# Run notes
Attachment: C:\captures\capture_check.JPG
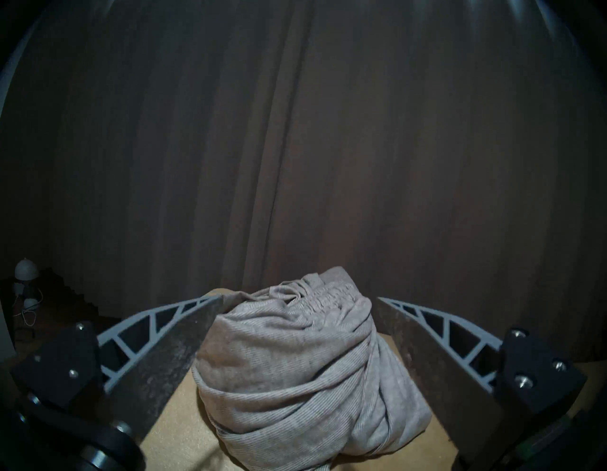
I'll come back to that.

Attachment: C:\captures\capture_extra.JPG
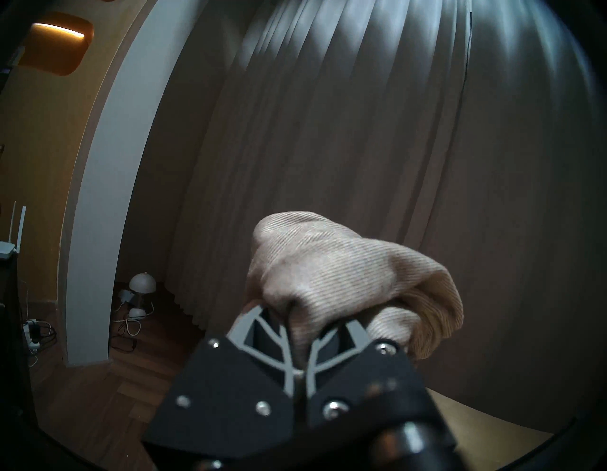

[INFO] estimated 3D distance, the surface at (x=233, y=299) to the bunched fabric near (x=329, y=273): 1448 mm
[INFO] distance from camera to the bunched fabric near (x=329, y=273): 99 mm
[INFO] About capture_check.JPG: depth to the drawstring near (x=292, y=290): 287 mm
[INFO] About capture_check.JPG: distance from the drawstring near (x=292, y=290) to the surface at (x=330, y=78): 880 mm
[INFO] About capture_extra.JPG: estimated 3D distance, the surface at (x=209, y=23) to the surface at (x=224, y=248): 1935 mm
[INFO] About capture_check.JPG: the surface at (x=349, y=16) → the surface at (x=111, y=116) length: 1331 mm
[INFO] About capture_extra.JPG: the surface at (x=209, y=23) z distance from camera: 1663 mm
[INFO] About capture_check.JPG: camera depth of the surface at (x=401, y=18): 751 mm
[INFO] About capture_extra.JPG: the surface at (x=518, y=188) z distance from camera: 731 mm
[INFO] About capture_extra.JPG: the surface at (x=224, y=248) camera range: 1555 mm
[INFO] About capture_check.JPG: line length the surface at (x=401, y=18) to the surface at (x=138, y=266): 1669 mm
